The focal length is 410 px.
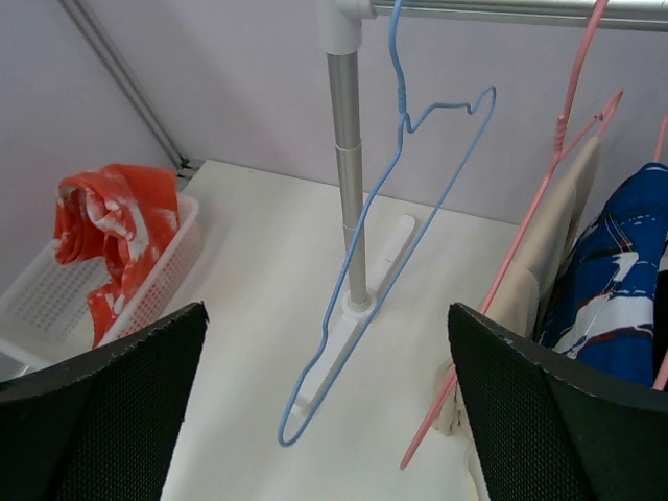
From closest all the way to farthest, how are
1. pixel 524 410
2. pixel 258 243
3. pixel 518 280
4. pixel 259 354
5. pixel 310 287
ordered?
pixel 524 410, pixel 518 280, pixel 259 354, pixel 310 287, pixel 258 243

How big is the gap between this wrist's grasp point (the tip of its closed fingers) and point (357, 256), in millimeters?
340

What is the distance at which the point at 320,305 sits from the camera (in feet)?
2.21

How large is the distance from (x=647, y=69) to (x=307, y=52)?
1.346 feet

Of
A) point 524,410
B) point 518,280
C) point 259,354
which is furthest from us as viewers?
point 259,354

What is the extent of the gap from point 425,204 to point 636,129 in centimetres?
33.6

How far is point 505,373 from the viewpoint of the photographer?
9.9cm

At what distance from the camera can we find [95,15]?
28.07 inches

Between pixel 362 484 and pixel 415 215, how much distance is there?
0.44 metres

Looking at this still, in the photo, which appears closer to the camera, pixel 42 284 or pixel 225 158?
pixel 42 284

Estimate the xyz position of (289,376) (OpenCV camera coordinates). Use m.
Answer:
(-0.067, 0.185, 0.617)

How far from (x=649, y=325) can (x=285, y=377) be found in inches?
18.24

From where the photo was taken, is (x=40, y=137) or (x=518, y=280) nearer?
(x=518, y=280)

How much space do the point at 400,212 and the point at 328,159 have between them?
166 millimetres

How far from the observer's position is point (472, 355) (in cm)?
12.2

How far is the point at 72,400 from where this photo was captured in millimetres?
72

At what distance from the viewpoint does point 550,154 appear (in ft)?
1.79

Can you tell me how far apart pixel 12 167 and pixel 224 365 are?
499mm

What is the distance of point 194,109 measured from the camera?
0.81 meters

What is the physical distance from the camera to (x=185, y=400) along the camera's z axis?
127mm

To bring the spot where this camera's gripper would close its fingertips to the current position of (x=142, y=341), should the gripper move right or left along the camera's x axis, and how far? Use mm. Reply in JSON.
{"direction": "left", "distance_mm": 45}

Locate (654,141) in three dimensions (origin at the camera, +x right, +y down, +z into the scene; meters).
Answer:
(0.374, -0.131, 0.470)

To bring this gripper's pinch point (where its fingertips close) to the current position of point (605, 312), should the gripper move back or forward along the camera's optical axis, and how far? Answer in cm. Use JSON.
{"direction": "forward", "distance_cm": 16.5}

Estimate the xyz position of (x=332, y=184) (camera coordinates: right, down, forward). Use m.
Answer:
(-0.003, -0.140, 0.822)

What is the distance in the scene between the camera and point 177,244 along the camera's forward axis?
2.240 ft

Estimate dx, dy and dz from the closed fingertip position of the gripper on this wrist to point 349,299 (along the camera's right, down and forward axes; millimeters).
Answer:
(27, 49, 484)

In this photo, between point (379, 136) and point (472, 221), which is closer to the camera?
point (379, 136)
